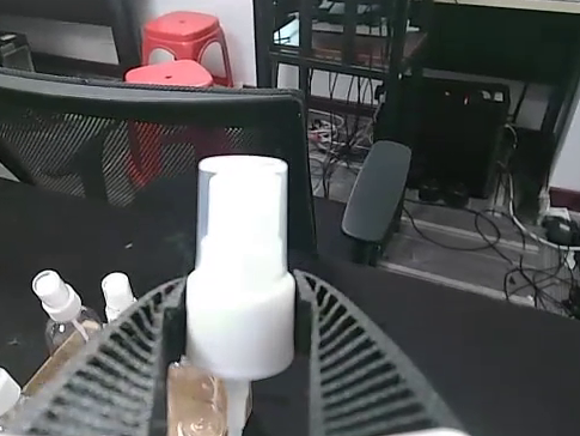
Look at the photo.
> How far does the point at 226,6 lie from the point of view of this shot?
1.88 metres.
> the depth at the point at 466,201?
1.56 metres.
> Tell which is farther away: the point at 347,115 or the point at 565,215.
The point at 347,115.
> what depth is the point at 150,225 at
0.59 metres.
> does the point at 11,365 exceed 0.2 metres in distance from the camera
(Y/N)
Y.
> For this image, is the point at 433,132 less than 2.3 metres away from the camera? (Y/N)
Y.
